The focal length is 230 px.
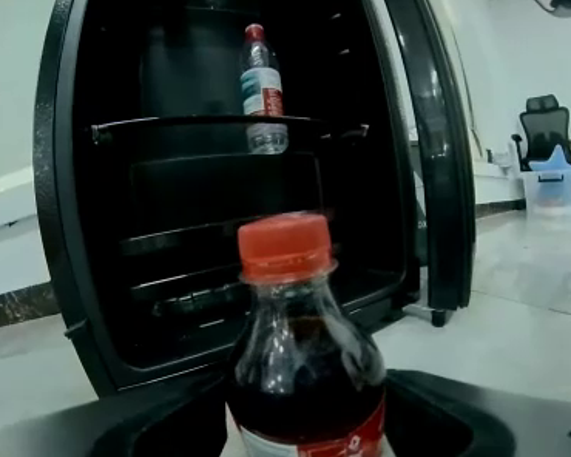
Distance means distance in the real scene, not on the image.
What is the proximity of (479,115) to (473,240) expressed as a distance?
7.450ft

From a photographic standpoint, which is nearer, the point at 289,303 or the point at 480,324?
the point at 289,303

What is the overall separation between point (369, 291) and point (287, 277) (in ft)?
0.634

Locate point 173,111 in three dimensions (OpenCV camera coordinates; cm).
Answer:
(-22.7, -23.8, 43.4)

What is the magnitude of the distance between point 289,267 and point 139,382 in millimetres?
165

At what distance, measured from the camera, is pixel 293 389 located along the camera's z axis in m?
0.078

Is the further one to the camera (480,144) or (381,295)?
(480,144)

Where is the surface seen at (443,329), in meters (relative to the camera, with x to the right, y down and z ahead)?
(0.194, 0.122, 0.231)

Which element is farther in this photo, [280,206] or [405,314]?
[280,206]

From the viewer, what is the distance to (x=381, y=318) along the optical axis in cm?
25.8

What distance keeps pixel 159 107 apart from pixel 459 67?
249.8 centimetres

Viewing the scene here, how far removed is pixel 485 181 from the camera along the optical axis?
1.290 m

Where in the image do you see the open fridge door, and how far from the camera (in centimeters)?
(440, 165), 22.3 centimeters

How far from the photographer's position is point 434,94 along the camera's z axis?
0.703 ft

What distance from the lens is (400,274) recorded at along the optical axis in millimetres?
274

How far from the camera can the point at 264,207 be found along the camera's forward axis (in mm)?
352

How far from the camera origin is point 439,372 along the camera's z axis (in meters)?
0.166

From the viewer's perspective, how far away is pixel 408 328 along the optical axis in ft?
0.831

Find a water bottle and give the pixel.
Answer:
(263,90)
